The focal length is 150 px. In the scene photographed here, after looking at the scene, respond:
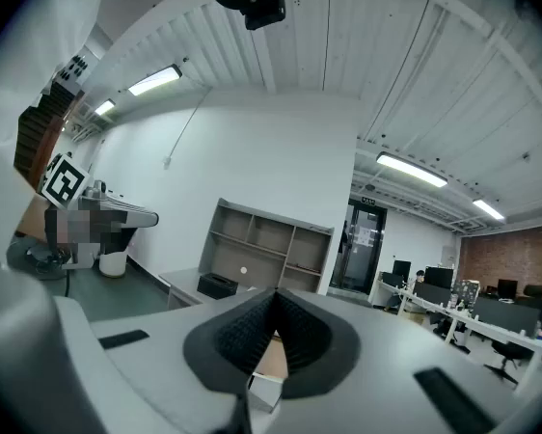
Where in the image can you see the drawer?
[273, 354]

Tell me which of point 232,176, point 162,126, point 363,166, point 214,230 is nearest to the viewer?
point 214,230

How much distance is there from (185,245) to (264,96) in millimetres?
1844

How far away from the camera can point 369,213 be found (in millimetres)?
3621

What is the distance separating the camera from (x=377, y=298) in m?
3.040

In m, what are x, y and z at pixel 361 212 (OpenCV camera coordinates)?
(2.532, -0.127, 3.671)

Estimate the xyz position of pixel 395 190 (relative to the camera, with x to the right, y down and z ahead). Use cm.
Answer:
(276.1, -59.9, 257.7)

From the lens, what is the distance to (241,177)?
1261 millimetres

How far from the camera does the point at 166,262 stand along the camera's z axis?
1257 mm

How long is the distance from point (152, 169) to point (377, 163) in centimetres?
353.1

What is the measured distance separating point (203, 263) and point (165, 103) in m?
2.805

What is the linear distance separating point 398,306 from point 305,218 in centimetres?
361.9

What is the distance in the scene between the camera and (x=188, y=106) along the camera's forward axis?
1.666m

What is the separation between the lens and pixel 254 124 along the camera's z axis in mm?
1363

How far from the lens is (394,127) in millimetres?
1419

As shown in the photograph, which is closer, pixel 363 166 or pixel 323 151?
pixel 323 151

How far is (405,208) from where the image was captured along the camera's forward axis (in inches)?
122.33

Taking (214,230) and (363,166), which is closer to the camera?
(214,230)
